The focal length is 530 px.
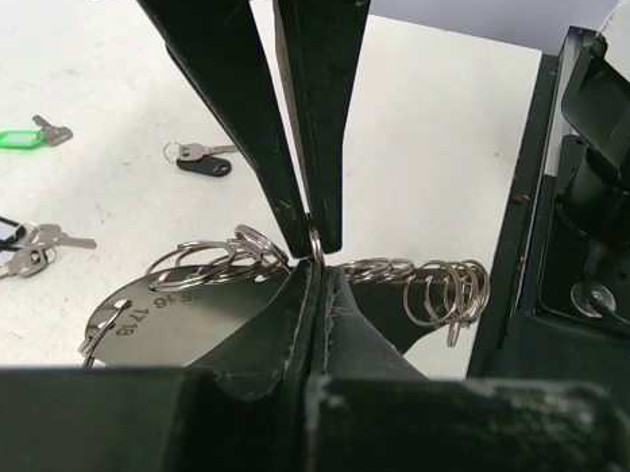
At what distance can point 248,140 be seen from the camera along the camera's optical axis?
0.121m

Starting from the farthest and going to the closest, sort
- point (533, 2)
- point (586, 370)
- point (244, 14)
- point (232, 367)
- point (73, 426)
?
1. point (533, 2)
2. point (586, 370)
3. point (244, 14)
4. point (232, 367)
5. point (73, 426)

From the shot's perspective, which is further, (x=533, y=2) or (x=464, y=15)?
(x=464, y=15)

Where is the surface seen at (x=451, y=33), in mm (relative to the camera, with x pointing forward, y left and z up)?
(593, -157, 233)

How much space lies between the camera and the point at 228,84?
0.361ft

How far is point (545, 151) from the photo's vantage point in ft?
1.523

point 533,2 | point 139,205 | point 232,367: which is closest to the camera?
point 232,367

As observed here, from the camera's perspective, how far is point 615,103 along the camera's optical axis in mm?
303

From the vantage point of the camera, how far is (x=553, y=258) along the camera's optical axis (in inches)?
14.92

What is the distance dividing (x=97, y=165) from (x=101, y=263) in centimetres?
10.8

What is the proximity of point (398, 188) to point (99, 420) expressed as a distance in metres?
0.415

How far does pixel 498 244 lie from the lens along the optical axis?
0.400m

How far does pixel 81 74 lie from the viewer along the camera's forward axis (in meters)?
0.543

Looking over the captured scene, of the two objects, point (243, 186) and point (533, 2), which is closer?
point (243, 186)

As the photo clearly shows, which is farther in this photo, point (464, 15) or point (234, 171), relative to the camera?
point (464, 15)

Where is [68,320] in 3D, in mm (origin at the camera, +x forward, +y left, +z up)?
(361, 164, -56)

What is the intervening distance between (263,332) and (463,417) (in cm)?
6.6

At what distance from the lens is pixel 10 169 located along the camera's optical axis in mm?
454

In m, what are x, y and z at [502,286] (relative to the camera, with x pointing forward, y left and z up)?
(0.378, -0.135, -0.036)

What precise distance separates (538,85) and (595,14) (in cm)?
13.2

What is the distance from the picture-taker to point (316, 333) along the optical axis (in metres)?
0.095

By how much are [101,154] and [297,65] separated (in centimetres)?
39.8

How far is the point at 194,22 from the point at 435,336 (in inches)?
11.45
